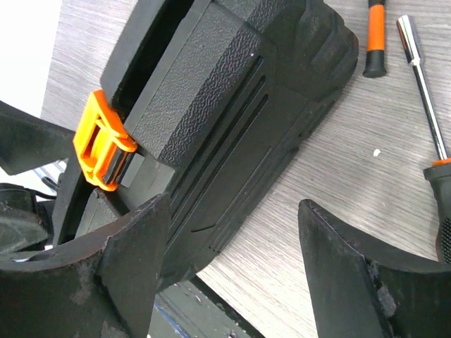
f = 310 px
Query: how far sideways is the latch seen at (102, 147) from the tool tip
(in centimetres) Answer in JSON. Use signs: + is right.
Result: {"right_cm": -7.0}
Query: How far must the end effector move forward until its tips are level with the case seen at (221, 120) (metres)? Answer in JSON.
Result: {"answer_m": 0.030}
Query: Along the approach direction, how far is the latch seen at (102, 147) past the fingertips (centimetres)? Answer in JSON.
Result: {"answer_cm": 3.1}
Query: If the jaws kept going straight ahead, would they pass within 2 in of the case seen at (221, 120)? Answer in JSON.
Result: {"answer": true}
